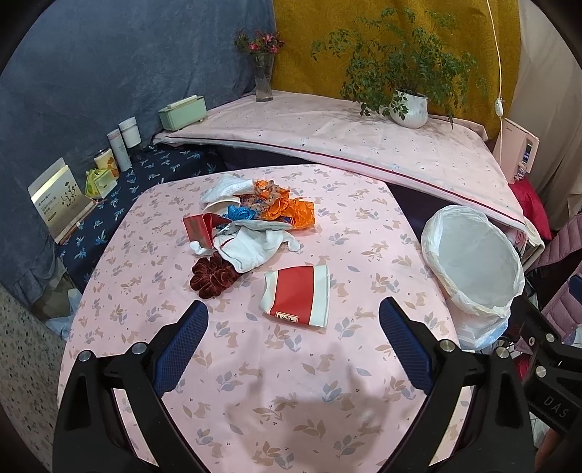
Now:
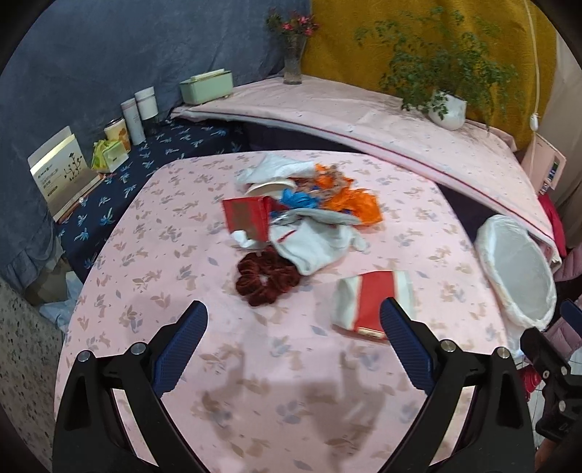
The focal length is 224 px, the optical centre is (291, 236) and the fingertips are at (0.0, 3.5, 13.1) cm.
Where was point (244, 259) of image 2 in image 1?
[197, 263]
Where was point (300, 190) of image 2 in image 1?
[243, 205]
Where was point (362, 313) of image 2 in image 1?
[278, 300]
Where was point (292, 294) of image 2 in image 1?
[233, 289]
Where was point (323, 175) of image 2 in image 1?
[265, 190]
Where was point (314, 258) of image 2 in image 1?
[249, 259]
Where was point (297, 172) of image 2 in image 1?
[238, 190]
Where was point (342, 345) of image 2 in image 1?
[269, 328]
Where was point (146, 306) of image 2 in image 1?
[130, 304]
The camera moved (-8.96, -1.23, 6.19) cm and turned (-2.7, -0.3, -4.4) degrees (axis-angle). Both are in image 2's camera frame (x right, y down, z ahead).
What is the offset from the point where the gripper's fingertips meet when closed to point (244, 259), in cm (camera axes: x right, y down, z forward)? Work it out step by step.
Same point in image 1: (197, 263)
Lens distortion: too large to triangulate
Estimated depth ≈ 26.6 cm
Right of the camera = (x − centre x) × depth / focal length = (244 − 291) × 26.6 / 224 = -5.6 cm
Down from the camera = (y − centre y) × depth / focal length = (259 − 236) × 26.6 / 224 = 2.7 cm
From the fingertips = (right, down, depth) − fingertips = (-5.6, 2.7, 26.6) − (0.0, 3.5, 13.1) = (-5.6, -0.8, 13.5) cm
If I closed now, would that point be between the fingertips? no
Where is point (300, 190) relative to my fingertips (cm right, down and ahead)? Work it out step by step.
Same point in image 1: (243, 205)
Lens distortion: small
With the camera's turn undone = (243, 205) rotated by (2.7, 0.3, 4.4) degrees = (247, 191)
Parallax in x = 247 − 300 = -53 px
Pixels from centre = 247 − 291 = -44 px
Depth = (focal length × move right − pixels from centre × move ahead) / parallax = (224 × (-8.96) − (-44) × 6.19) / (-53) = (-2007.04 − (-272.36)) / (-53) = -1734.68 / (-53) = 32.7 cm
Right of the camera = (x − centre x) × depth / focal length = (300 − 291) × 32.7 / 224 = 1.3 cm
Down from the camera = (y − centre y) × depth / focal length = (190 − 236) × 32.7 / 224 = -6.7 cm
From the fingertips = (right, down, depth) − fingertips = (1.3, -6.7, 32.7) − (0.0, 3.5, 13.1) = (1.3, -10.2, 19.6) cm
If I closed now, would that point be between the fingertips? no
